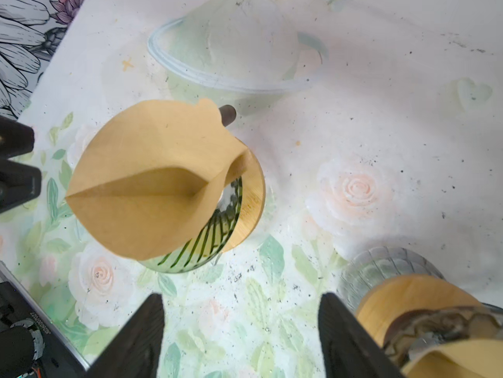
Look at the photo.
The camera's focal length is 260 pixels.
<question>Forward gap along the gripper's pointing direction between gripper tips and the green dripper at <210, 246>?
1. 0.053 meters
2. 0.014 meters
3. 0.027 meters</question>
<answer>1</answer>
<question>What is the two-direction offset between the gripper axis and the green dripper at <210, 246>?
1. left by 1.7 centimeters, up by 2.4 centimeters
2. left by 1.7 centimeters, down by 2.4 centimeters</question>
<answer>2</answer>
